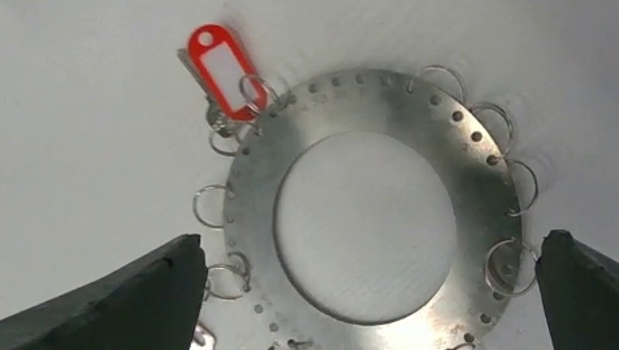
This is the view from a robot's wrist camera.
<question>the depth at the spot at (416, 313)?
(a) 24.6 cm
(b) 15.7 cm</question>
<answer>(a) 24.6 cm</answer>
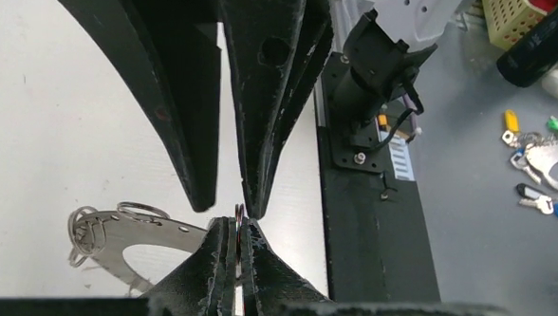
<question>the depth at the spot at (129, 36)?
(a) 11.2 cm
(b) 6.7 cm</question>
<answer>(a) 11.2 cm</answer>
